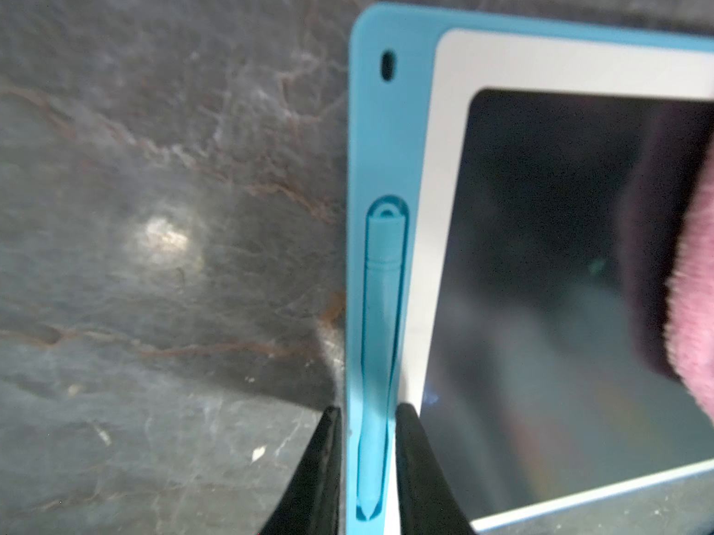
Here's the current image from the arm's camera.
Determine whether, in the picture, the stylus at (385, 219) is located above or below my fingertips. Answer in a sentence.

The stylus at (385, 219) appears above the fingertips in the picture.

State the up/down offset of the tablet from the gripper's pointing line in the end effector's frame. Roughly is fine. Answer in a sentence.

The up/down move of the end effector in its own frame that lines it up with the tablet is 83 mm up.

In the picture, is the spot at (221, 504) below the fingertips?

Yes.

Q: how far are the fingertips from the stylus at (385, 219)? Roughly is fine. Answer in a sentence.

The stylus at (385, 219) is located 62 mm from the end effector's fingertips.

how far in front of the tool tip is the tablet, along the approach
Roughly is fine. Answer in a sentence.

In the gripper's forward direction, the gap from the tips to the tablet measures 10 mm.

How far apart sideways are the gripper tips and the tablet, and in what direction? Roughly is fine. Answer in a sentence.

The arm's lateral step to align the jaws with the tablet is 30 mm to the right.

